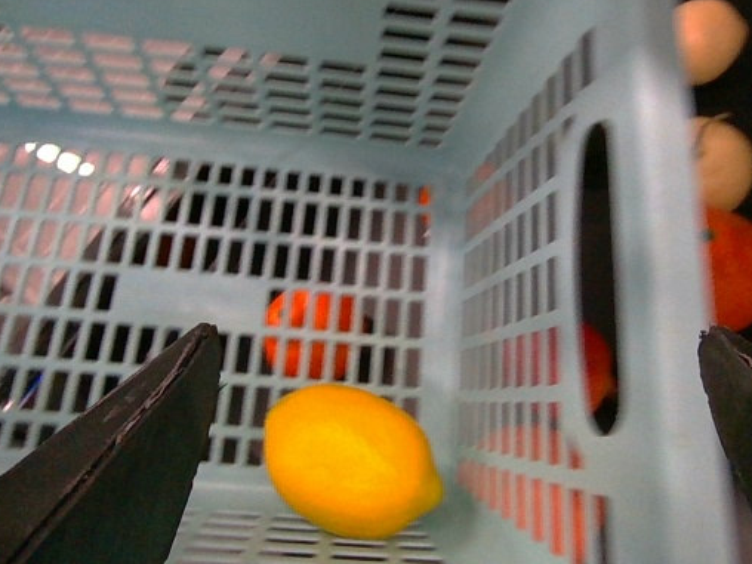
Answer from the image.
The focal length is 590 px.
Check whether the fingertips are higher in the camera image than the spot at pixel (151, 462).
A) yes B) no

A)

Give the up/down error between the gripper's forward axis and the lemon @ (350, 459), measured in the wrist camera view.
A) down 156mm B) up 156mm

A)

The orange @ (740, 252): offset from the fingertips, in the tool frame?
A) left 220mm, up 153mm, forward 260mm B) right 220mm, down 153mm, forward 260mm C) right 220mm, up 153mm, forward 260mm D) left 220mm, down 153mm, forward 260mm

B)

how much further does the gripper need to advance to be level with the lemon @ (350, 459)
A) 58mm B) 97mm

B)

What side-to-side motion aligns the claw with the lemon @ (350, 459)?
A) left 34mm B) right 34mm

A)

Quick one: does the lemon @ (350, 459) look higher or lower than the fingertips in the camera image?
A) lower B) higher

A)

